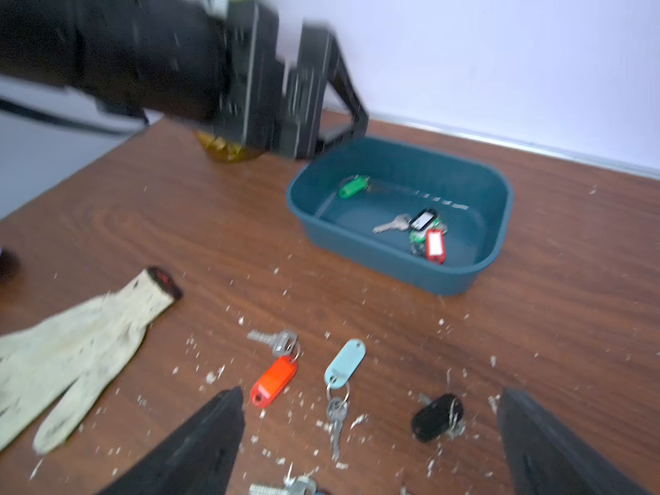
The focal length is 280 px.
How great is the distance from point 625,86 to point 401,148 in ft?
1.04

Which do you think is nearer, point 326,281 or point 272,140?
point 272,140

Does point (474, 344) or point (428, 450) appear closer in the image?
point (428, 450)

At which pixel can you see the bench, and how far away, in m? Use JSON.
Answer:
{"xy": [595, 321], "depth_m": 0.266}

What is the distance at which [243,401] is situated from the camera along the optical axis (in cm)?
27.6

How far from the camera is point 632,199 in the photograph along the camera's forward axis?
0.36 m

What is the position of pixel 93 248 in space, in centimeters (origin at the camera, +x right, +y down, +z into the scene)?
(-34.2, 0.1, 44.4)

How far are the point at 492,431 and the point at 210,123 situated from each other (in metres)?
0.31

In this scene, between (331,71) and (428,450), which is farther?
(428,450)

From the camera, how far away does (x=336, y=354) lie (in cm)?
28.9

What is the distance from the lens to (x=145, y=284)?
0.37 m

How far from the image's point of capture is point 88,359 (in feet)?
1.06

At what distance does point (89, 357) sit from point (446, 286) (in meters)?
0.39

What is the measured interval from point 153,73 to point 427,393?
29.5 centimetres

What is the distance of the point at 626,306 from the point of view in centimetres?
27.0

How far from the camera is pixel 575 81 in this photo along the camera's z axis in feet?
1.20

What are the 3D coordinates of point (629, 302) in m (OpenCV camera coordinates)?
(0.329, 0.056, 0.272)

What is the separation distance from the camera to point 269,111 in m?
0.17
